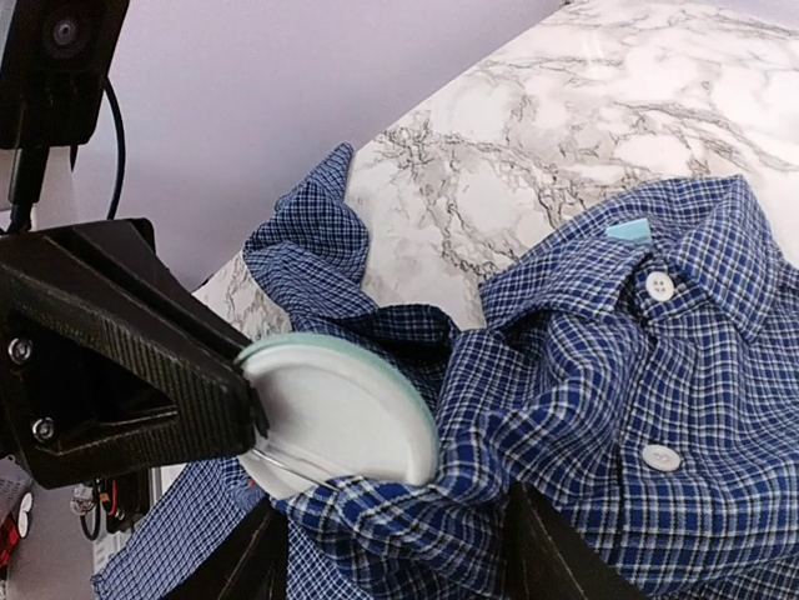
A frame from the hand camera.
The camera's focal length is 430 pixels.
<question>If one arm comes in from the left edge of the photo and another from the right, which arm is nearer to the collar at (712, 231), left or right?</question>
<answer>right</answer>
<question>Which sideways direction, left or right, would bring the gripper nearer to the collar at (712, 231) as the camera sees it?</question>
<answer>right</answer>
